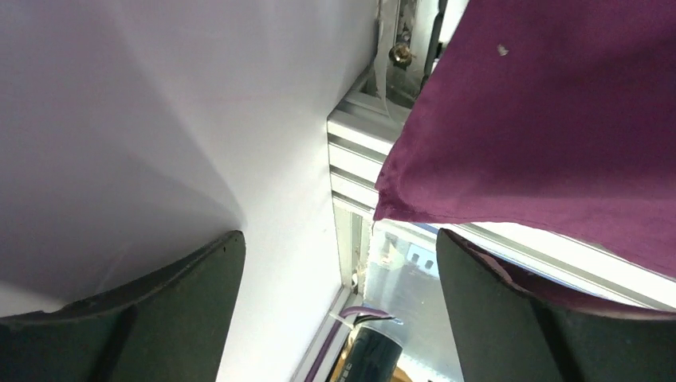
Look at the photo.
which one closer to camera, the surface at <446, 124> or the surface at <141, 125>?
The surface at <141, 125>
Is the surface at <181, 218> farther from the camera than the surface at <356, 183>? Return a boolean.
False
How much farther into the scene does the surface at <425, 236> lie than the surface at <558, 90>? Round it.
11 cm
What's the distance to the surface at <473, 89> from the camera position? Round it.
13 cm
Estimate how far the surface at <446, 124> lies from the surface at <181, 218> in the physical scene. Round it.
11 cm
